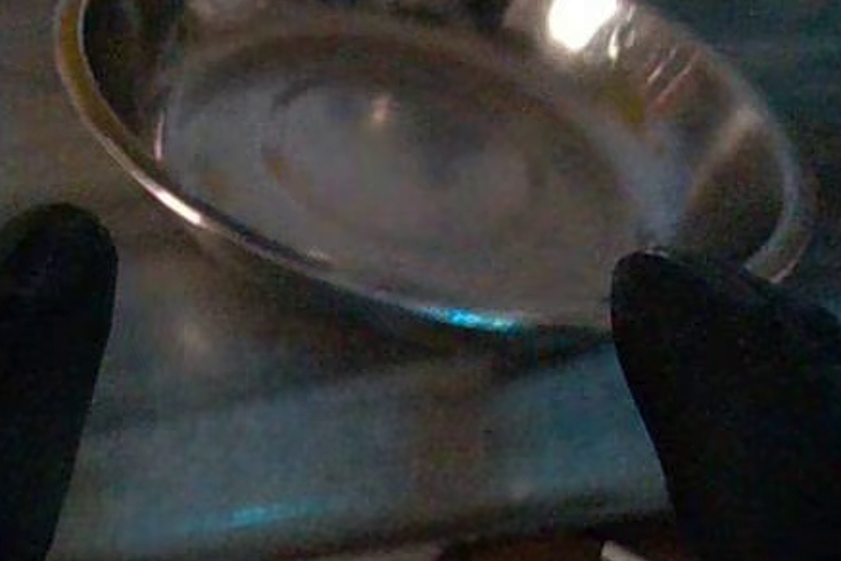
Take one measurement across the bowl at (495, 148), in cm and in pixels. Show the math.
True span ~ 14.7 cm
Edges: (60, 6), (801, 249)
Span in pixels = sqrt((801 - 60)**2 + (249 - 6)**2) = 780 px
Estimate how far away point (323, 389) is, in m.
0.12
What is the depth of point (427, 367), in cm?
12.6
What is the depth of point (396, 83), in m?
0.20
